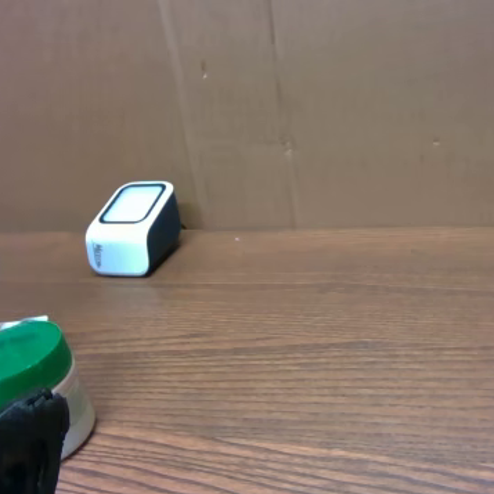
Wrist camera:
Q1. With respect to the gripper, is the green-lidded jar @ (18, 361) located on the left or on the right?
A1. Left, no doubt.

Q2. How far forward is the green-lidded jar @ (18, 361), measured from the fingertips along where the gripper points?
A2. 16.3 cm along the approach axis.

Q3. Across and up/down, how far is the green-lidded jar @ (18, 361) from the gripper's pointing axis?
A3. You'd move 18.4 cm left and 12.0 cm down.

